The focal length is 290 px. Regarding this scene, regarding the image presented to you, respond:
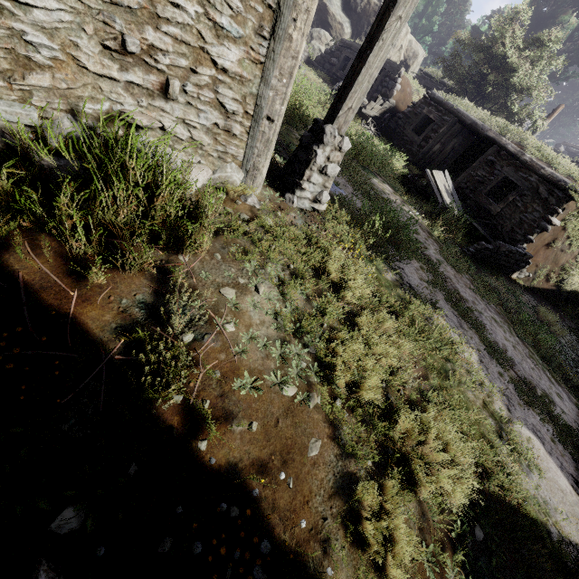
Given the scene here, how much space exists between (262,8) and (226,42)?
50cm

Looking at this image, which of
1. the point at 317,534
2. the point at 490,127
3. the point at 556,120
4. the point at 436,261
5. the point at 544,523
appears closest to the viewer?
the point at 317,534

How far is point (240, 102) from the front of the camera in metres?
3.48

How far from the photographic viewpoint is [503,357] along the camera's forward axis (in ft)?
16.7

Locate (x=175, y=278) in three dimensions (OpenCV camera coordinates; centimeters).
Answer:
(-109, -11, 277)

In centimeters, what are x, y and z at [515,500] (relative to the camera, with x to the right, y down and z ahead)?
(245, 229, 314)

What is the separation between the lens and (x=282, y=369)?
271cm

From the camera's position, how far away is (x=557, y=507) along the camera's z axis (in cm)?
332

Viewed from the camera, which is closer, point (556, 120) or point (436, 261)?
point (436, 261)

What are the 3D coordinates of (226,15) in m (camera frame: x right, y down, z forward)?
(-0.62, -2.70, 2.86)

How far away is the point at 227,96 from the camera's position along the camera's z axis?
3361mm

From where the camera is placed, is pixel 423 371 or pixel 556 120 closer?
pixel 423 371

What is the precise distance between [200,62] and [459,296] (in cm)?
595

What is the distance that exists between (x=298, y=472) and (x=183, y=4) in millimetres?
4138

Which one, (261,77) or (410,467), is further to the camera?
(261,77)

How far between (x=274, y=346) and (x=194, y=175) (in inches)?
96.3

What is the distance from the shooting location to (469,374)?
4.17m

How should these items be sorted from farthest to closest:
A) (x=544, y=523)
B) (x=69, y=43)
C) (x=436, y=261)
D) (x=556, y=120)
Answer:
1. (x=556, y=120)
2. (x=436, y=261)
3. (x=544, y=523)
4. (x=69, y=43)

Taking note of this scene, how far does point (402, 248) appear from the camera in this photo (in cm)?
568

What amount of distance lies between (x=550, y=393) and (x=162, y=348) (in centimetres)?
661

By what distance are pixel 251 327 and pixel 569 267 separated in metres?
13.1

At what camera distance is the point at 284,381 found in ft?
8.53

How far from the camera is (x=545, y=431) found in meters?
4.22
